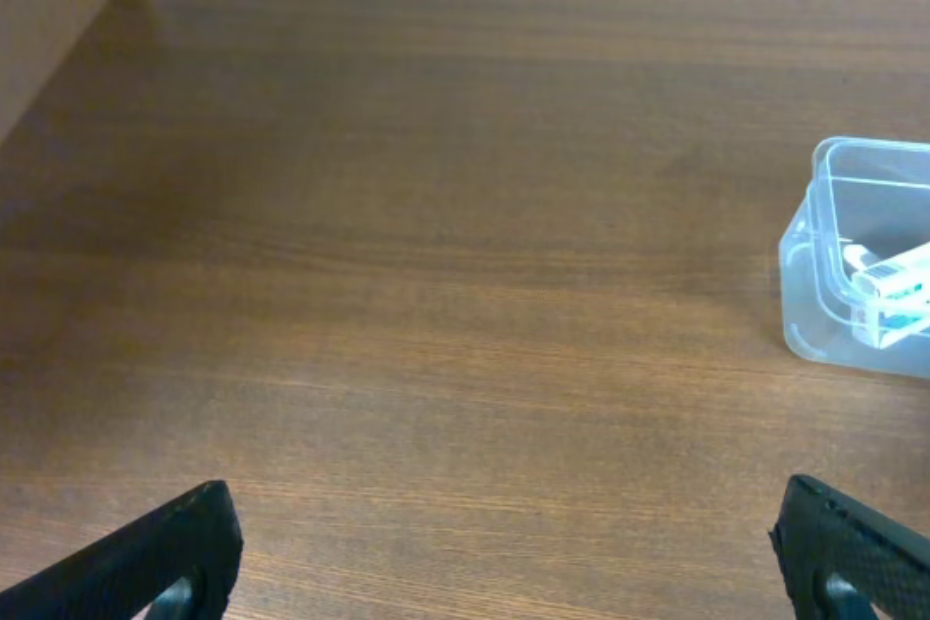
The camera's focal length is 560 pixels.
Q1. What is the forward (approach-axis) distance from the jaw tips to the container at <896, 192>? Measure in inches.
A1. 12.6 in

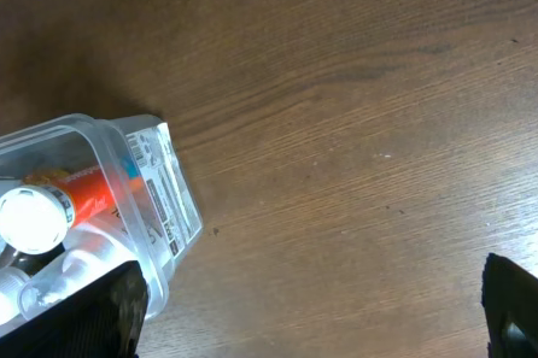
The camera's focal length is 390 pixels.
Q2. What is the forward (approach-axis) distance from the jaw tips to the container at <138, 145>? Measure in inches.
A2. 6.4 in

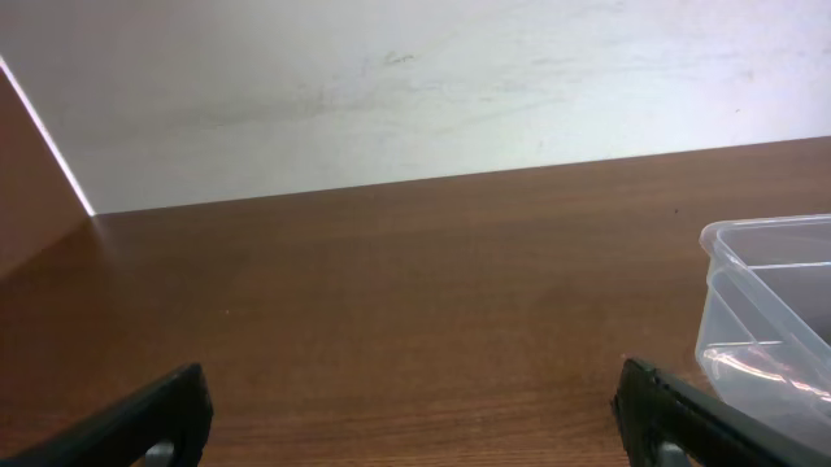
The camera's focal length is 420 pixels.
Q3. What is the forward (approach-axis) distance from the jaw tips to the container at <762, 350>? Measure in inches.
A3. 3.4 in

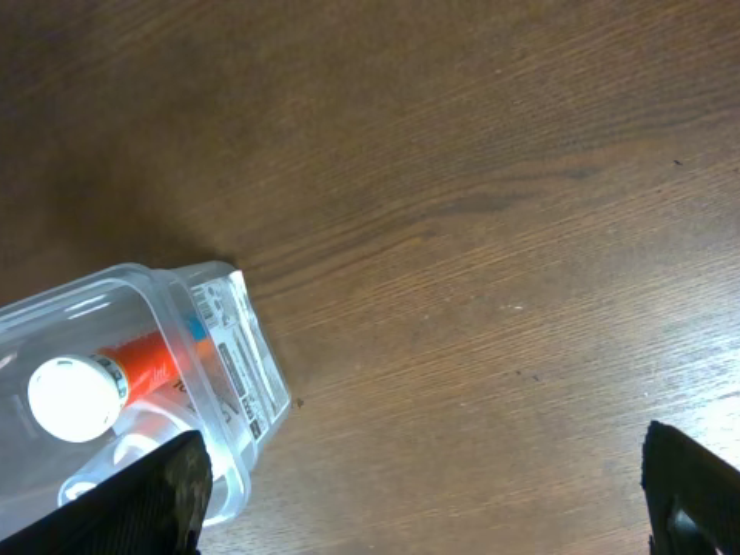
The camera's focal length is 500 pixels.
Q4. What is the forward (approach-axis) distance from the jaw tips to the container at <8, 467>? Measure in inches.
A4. 8.2 in

